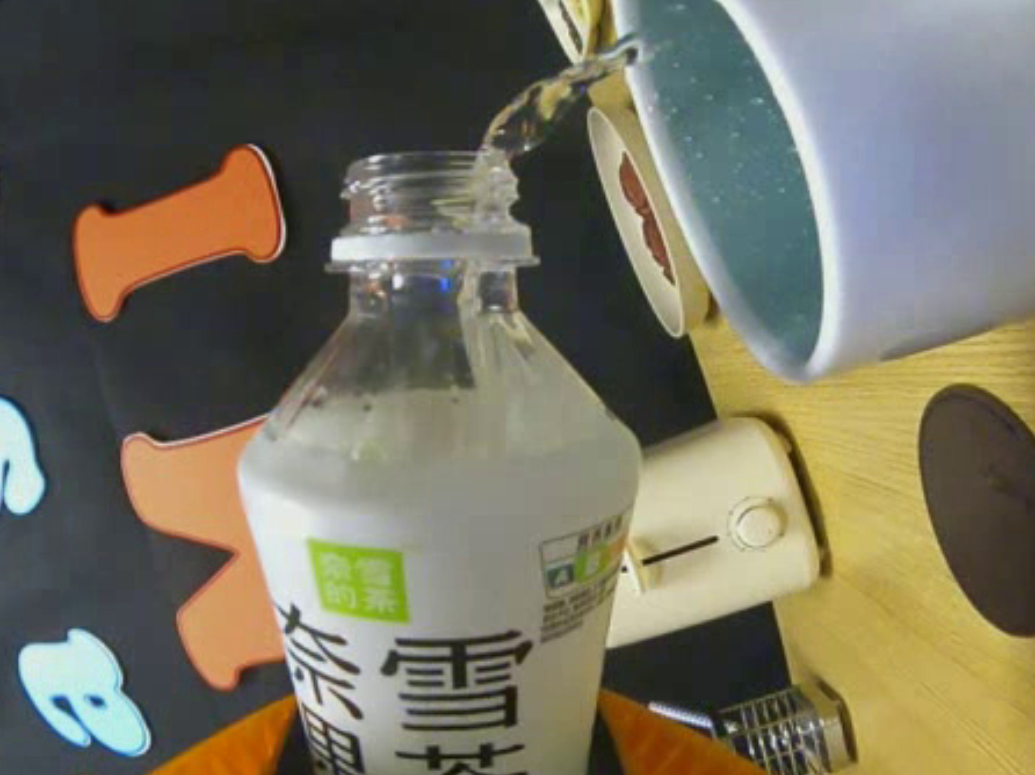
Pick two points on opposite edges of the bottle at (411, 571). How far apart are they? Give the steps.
True size ≈ 4.9 cm
Edge pixels: (259, 552), (611, 598)
Size in the image = √((611 - 259)² + (598 - 552)²) = 355 px
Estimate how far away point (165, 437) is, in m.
0.798
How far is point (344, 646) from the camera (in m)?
0.096
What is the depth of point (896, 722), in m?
0.323
